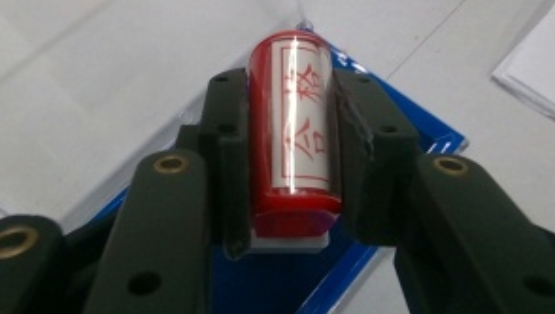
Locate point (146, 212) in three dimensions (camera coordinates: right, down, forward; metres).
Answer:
(-0.021, 0.009, 0.066)

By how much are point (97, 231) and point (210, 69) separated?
12.7 centimetres

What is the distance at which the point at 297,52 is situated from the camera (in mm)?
107

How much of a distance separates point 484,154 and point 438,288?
0.401 ft

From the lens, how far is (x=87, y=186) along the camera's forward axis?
16.7 centimetres

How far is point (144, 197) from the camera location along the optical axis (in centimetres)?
6.9

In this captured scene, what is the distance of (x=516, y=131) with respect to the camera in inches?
7.11

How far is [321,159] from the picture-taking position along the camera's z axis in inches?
3.90

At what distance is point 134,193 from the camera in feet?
0.23

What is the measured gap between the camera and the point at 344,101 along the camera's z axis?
0.10m

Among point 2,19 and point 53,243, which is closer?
point 53,243

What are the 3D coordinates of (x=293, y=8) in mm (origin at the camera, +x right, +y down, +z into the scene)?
(8, -75, 205)

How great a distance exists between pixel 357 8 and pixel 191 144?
0.486 ft

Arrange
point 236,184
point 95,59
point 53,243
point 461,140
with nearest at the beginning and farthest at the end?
point 53,243
point 236,184
point 461,140
point 95,59

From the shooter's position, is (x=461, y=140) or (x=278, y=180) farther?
(x=461, y=140)

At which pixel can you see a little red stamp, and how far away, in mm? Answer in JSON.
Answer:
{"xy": [293, 131], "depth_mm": 99}

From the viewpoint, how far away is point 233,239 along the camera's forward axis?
0.09 meters

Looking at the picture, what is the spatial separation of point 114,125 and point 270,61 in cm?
10.0
